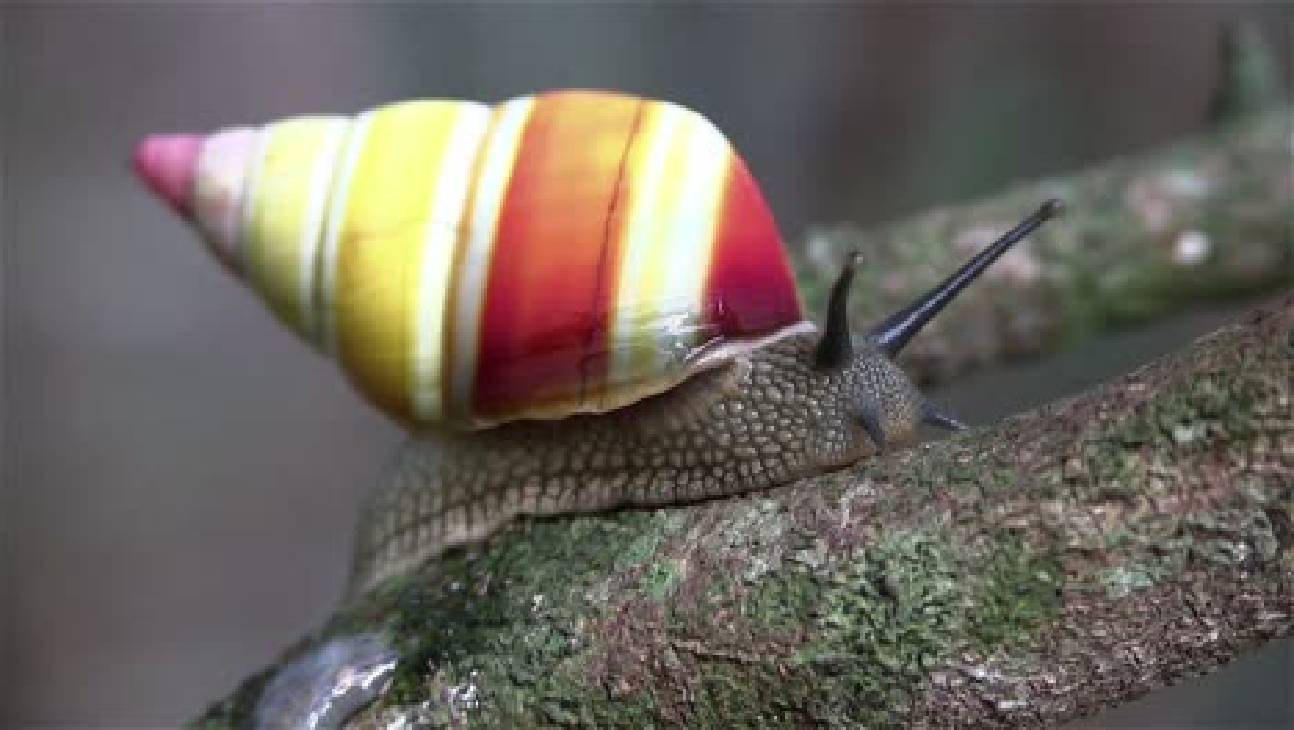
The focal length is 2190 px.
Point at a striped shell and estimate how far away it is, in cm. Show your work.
Location: (496, 247)
Edge pixels: (142, 175), (789, 280)
Size in the image = √((789 - 142)² + (280 - 175)²) = 655 px
Real size ≈ 5.0 cm
Distance from the camera = focal length · real size / size in the image = 2190 · 5.0 / 655 = 16.7 cm
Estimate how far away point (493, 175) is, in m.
0.167
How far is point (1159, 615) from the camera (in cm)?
13.4
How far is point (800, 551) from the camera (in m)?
0.143
